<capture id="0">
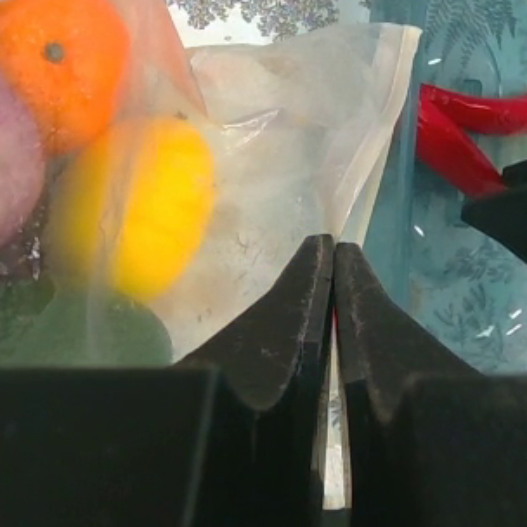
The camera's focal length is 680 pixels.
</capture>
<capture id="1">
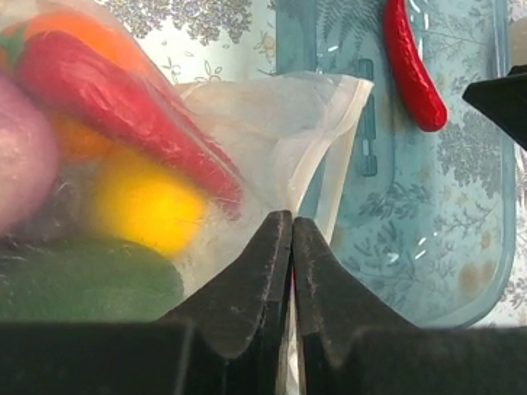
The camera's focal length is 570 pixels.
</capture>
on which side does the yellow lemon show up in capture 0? Left.
